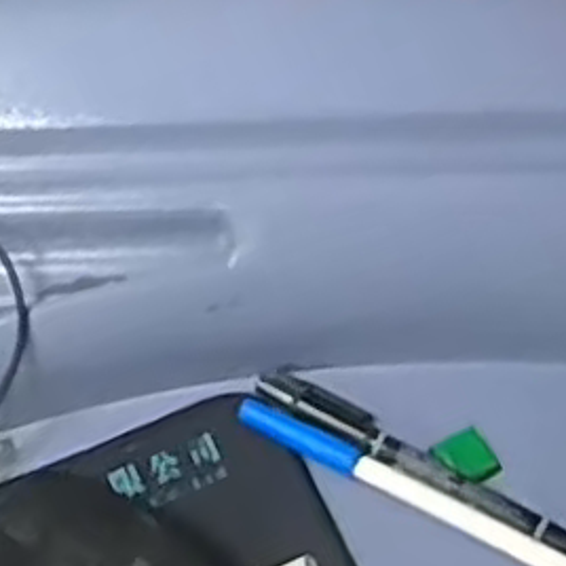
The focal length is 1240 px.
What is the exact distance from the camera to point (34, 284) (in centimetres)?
45.4

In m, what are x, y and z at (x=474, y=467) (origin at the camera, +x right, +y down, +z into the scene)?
(0.069, 0.067, 0.456)

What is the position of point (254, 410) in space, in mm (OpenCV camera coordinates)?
(-11, 47, 461)

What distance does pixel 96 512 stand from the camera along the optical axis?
1.389 feet

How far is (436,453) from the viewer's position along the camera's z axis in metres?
0.462

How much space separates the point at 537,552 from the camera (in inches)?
17.22

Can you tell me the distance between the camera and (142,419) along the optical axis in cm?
46.8

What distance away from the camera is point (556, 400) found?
484 millimetres

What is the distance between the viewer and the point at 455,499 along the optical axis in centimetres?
44.5

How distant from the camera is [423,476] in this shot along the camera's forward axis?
0.450 m

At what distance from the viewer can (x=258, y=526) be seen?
0.448 metres

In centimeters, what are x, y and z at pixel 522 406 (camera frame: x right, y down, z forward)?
(9.2, 4.7, 48.5)
